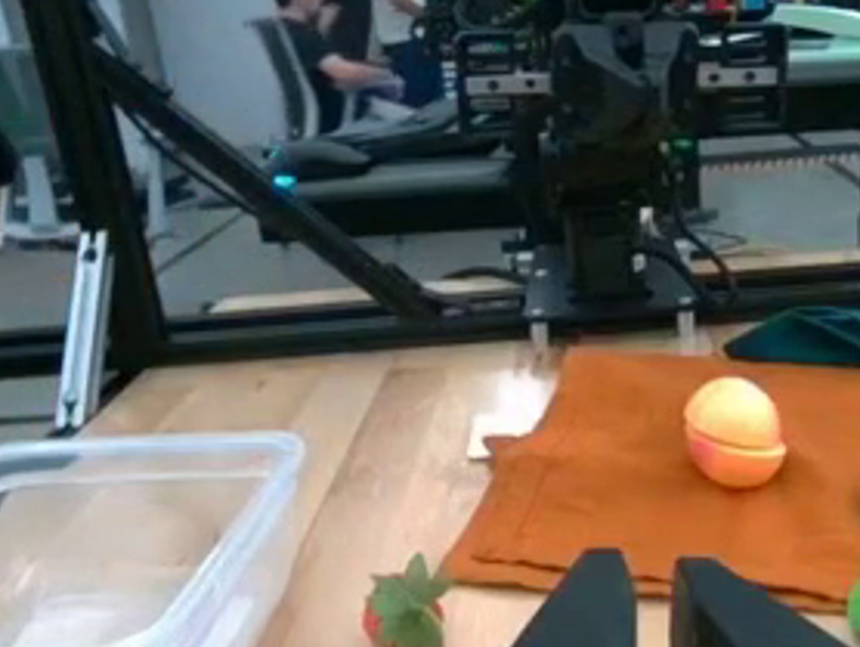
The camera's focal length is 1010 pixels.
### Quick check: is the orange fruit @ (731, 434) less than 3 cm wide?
No

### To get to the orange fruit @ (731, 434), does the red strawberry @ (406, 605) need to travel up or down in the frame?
up

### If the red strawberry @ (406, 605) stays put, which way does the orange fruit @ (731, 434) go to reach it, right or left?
left

